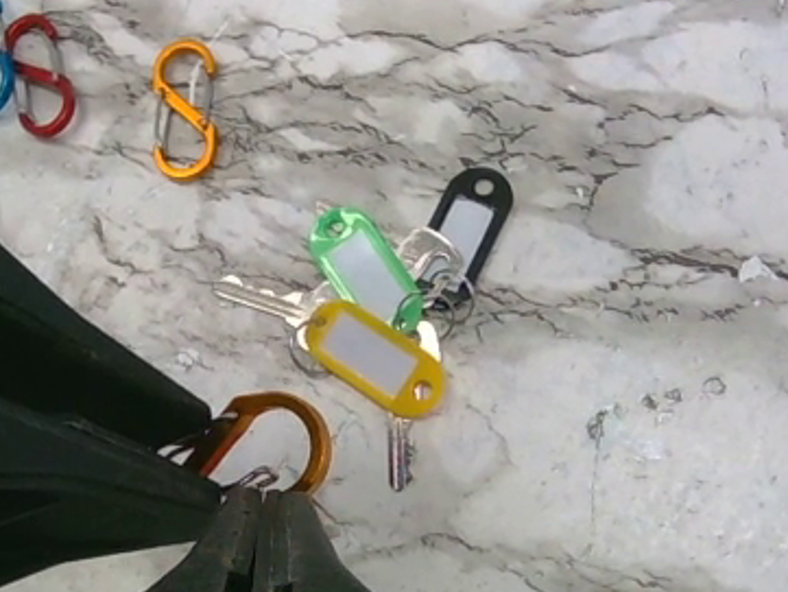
Turn the photo upside down with a half-turn. Is the green tag located at (356, 258) then to the left or right of the orange clip located at (173, 105)?
left
If this photo were placed immediately to the left of another photo, would the orange clip located at (173, 105) be closer to the join than to this photo's outer edge?
no
To line the red clip located at (31, 22) up vertically with the green tag located at (356, 258) in the picture, must the red clip located at (31, 22) slide to the right?
yes
Suppose a fan blew on the red clip located at (31, 22) from the side that faces away from the centre of the picture. Which way would it get pushed, right or left?
right
